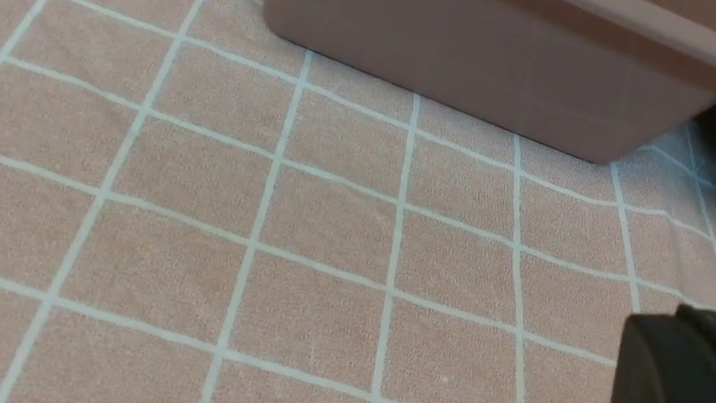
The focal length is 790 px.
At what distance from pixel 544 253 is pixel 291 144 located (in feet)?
0.335

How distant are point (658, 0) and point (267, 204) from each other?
23.5 centimetres

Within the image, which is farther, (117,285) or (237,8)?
(237,8)

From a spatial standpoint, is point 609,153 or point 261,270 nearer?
point 261,270

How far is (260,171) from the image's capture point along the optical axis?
26.6 centimetres

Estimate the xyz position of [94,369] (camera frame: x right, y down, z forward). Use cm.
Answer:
(-6.7, 4.3, 20.5)

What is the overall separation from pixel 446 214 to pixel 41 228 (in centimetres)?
13.7

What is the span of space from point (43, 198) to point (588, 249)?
7.69 inches

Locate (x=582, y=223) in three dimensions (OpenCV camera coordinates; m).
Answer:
(0.089, 0.009, 0.312)

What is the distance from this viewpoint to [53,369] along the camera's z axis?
0.201 metres

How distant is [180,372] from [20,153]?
82 millimetres

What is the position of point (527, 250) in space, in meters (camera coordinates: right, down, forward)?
(0.063, 0.018, 0.291)

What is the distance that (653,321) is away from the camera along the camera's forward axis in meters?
0.110

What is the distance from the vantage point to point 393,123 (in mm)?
306

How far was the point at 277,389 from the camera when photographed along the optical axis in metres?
0.221

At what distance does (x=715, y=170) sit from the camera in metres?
0.372

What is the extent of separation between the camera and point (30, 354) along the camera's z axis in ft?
0.660

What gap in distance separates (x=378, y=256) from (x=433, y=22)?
0.287ft

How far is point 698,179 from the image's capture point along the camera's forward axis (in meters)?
0.362

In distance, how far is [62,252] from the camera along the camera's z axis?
22.1 cm

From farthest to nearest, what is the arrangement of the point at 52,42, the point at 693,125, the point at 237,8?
the point at 693,125 > the point at 237,8 > the point at 52,42

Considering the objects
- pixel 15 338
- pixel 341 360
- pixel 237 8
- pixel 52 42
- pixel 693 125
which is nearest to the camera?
pixel 15 338

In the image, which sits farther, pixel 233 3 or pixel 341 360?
pixel 233 3
